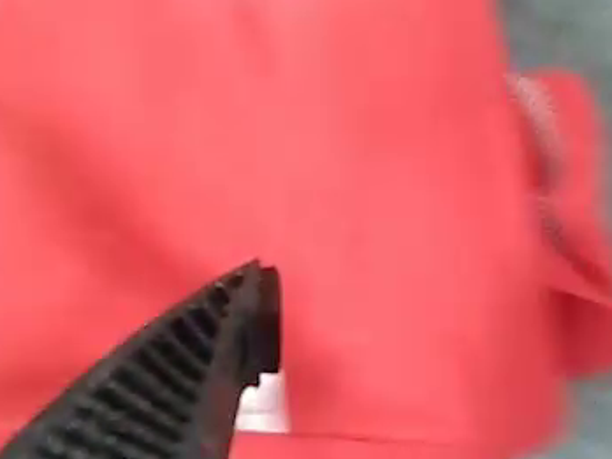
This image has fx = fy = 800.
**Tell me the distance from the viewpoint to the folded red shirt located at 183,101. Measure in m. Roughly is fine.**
0.23

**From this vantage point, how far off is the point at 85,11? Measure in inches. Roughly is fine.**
9

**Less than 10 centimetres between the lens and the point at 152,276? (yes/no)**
no

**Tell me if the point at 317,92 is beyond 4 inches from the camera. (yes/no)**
yes

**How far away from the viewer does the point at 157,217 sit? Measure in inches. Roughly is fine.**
9

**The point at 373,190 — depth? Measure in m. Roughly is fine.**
0.21

